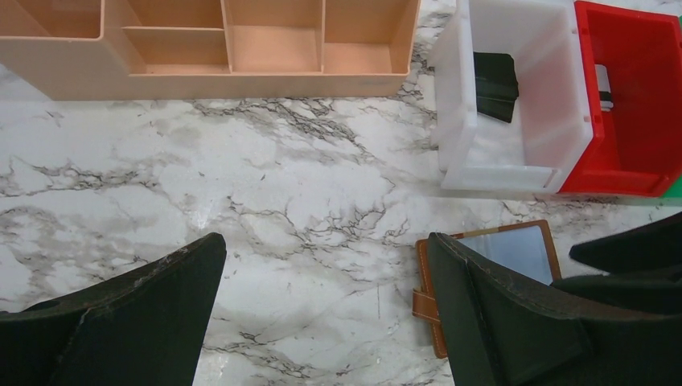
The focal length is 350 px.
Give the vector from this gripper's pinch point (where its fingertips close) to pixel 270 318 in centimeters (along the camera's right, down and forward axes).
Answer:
(-5.7, 8.7, 15.4)

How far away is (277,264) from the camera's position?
31.3cm

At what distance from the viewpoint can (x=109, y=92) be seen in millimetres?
305

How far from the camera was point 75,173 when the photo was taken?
30.0cm

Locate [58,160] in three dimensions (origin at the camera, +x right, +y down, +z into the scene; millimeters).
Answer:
(-249, -32, 300)

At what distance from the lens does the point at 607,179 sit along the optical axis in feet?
1.111

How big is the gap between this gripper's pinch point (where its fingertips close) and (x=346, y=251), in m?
0.179

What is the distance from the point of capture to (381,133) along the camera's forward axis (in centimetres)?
35.5

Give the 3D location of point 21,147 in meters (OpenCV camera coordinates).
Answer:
(-0.278, -0.043, 0.297)

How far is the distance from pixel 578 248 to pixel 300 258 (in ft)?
0.771

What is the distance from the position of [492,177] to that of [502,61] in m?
0.156

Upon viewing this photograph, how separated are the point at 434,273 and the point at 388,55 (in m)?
0.294

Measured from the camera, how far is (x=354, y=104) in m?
0.356

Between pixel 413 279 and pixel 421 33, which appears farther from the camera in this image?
pixel 421 33

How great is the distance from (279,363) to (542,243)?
279mm

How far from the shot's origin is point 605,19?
34.0 centimetres

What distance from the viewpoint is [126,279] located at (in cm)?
9.3

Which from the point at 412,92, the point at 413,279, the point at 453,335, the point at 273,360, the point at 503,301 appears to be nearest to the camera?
the point at 503,301

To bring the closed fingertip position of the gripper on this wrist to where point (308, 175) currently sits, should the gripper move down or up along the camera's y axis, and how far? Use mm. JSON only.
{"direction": "up", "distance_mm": 39}

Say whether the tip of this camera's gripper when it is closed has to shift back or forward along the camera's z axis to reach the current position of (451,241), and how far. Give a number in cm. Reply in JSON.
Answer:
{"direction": "back", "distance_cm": 2.0}

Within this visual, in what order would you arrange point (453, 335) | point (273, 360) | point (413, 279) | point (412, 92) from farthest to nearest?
point (412, 92), point (413, 279), point (273, 360), point (453, 335)

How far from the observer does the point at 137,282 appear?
8.9 cm

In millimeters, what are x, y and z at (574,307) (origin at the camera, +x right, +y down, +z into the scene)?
(47, 23, 70)

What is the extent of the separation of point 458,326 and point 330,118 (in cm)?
27.0

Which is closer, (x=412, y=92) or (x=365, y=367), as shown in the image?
(x=365, y=367)

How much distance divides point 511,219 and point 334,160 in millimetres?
194

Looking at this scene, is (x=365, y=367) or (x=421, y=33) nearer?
(x=365, y=367)
